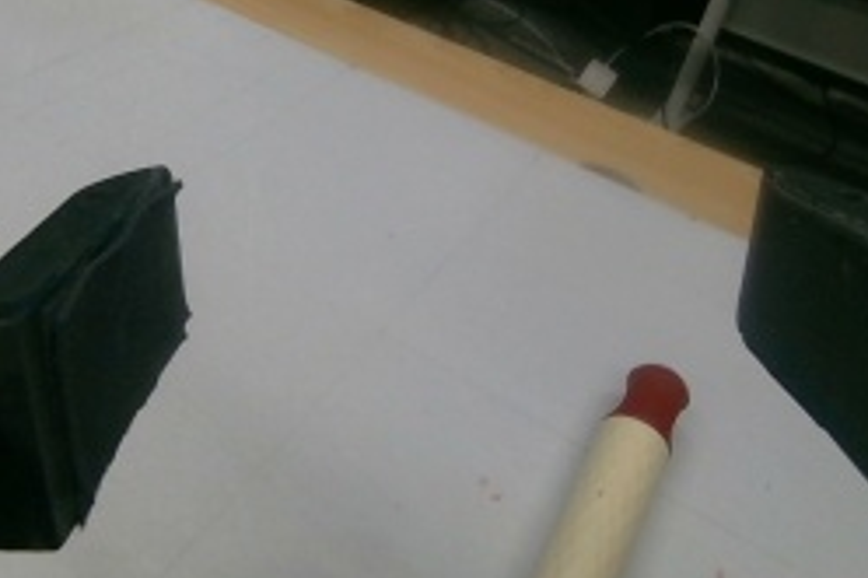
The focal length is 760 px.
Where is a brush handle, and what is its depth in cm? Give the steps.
Pixel: (600, 516)
Endpoints: (578, 480), (646, 509)
Size in pixels = sqrt((646 - 578)^2 + (509 - 480)^2) = 74 px
Physical size ≈ 2.2 cm
Distance = focal length * physical size / size in pixels = 760 * 2.2 / 74 = 22.6 cm
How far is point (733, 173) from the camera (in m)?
0.43
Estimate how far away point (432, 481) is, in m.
0.25
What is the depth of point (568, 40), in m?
1.85
